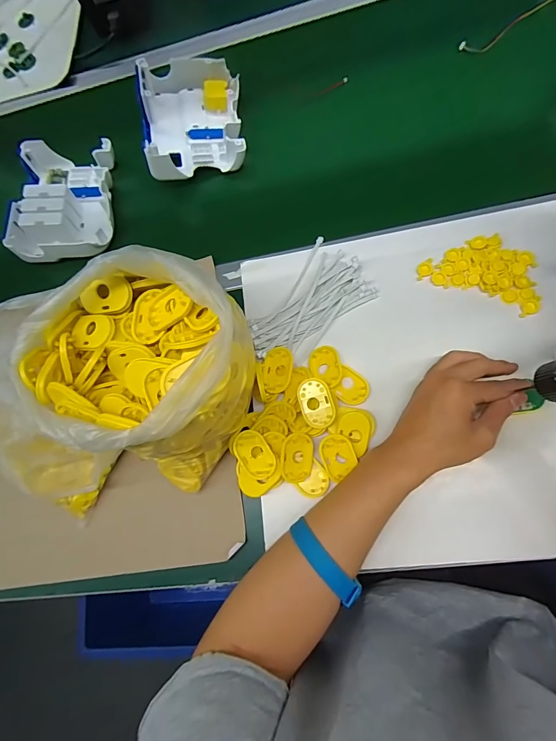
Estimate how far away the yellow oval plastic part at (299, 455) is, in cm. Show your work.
Edge pixels: (300, 432), (294, 484)
Real size ≈ 5.8 cm
Apparent size = √((300 - 294)² + (484 - 432)²) = 52 px
Focal length ≈ 370 px
Distance from the camera = focal length · real size / apparent size = 370 · 5.8 / 52 = 41.3 cm
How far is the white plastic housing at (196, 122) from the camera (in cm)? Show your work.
Edge pixels: (184, 58), (184, 180)
Real size ≈ 18.2 cm
Apparent size = 180 - 58 = 122 px
Distance from the camera = focal length · real size / apparent size = 370 · 18.2 / 122 = 55.2 cm
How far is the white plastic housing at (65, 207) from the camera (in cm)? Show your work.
Edge pixels: (42, 140), (42, 262)
Real size ≈ 18.6 cm
Apparent size = 262 - 140 = 122 px
Distance from the camera = focal length · real size / apparent size = 370 · 18.6 / 122 = 56.4 cm
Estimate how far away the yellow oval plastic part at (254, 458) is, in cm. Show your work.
Edge pixels: (239, 432), (270, 477)
Real size ≈ 5.9 cm
Apparent size = √((270 - 239)² + (477 - 432)²) = 55 px
Distance from the camera = focal length · real size / apparent size = 370 · 5.9 / 55 = 39.7 cm
